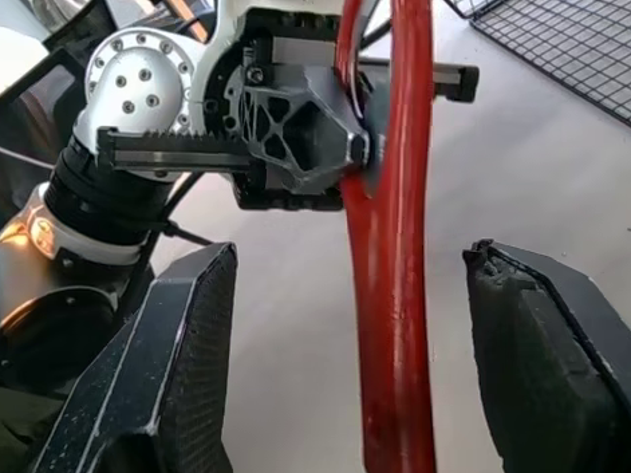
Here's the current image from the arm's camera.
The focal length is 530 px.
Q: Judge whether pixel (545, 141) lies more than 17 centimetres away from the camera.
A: yes
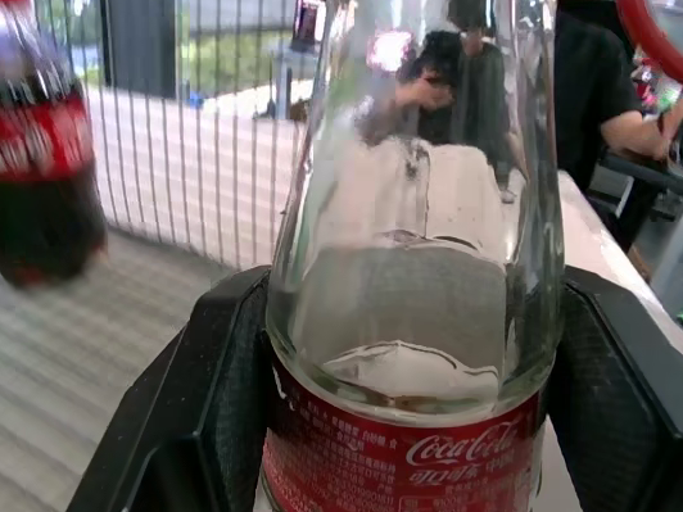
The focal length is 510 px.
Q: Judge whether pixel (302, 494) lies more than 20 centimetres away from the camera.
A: no
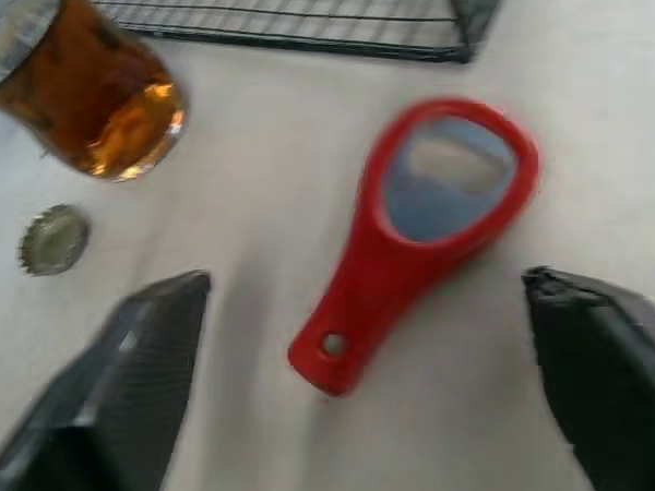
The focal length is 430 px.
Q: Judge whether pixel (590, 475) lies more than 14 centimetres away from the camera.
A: no
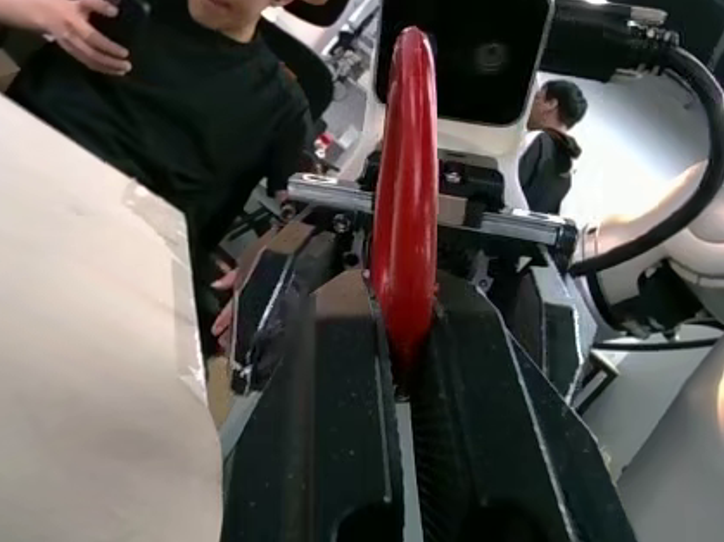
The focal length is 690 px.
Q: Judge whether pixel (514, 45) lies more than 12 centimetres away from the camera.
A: yes
